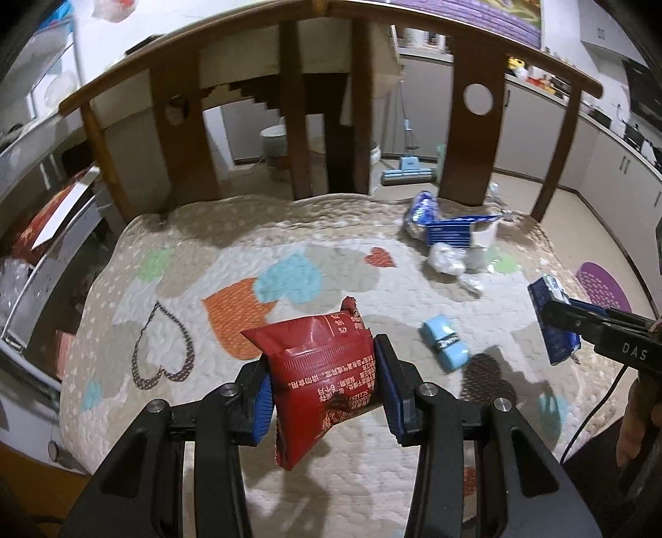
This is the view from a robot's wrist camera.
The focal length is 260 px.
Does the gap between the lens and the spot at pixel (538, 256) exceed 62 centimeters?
Nope.

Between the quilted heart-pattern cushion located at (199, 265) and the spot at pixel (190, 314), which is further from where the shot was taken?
The quilted heart-pattern cushion located at (199, 265).

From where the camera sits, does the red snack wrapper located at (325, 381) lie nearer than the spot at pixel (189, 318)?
Yep.

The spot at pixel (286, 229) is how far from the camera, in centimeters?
39.2 centimeters.

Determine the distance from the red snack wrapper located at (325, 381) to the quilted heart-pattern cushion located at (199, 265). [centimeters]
33.8 centimeters.

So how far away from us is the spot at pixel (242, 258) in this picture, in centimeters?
35.9 centimeters.

